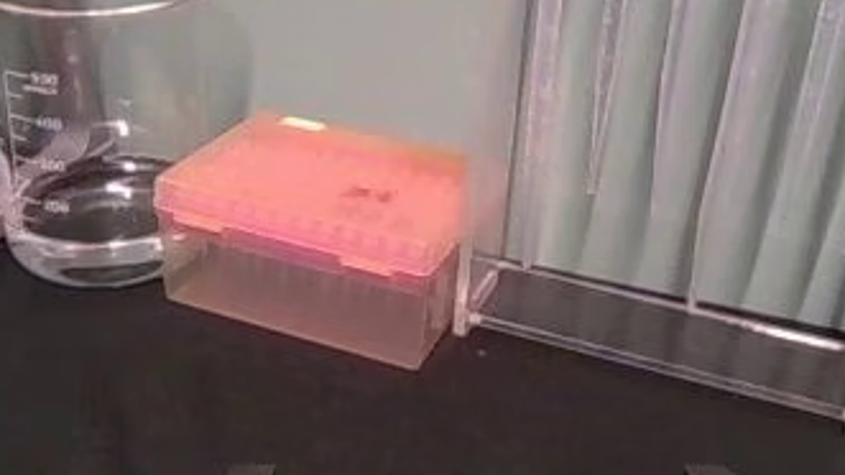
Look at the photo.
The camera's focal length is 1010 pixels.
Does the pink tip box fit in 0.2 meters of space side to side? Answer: yes
